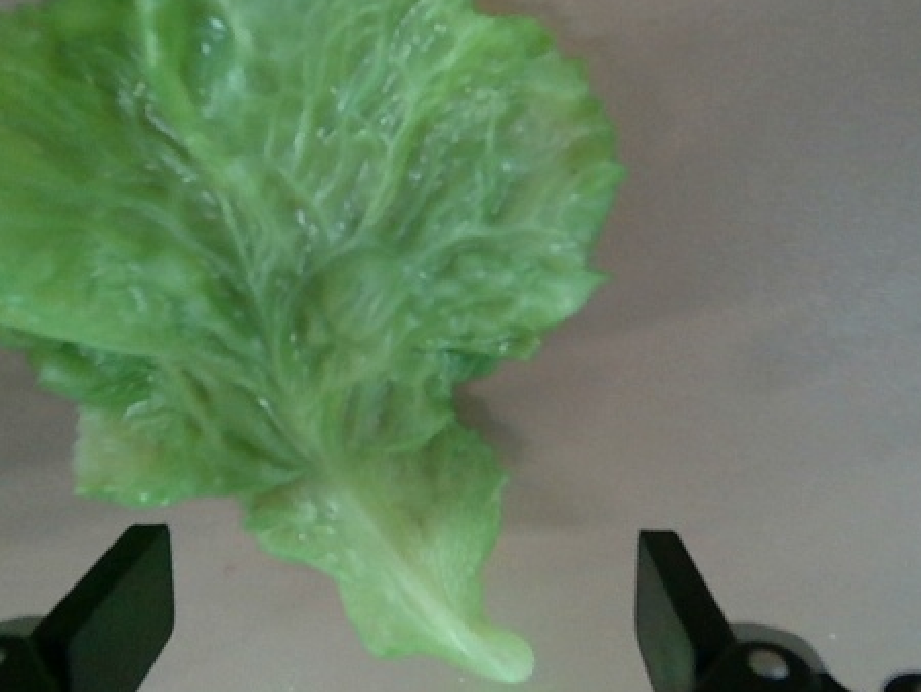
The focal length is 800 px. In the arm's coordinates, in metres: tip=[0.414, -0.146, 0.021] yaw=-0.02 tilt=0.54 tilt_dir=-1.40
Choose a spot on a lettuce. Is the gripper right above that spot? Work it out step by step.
Lettuce: pixel (275, 203)
Where the gripper would land: (411, 547)
Offset right in the image ≈ -0.017 m
Offset up in the image ≈ 0.080 m
Image right, in the arm's axes = (cos(yaw), sin(yaw)) = (cos(-0.02), sin(-0.02)) = (1.000, -0.020)
Image up, in the arm's axes = (-sin(yaw), cos(yaw)) = (0.020, 1.000)
Move = offset right × image right + offset up × image up = -0.017 × (1.000, -0.020) + 0.080 × (0.020, 1.000) = (-0.015, 0.080) m
New position = tip + move = (0.414, -0.146) + (-0.015, 0.080) = (0.399, -0.066) m
Length of the move = √((-0.015)² + 0.080²) = 0.081 m
Lined up (within 0.02 m)? 0.081 ≥ 0.02, so no
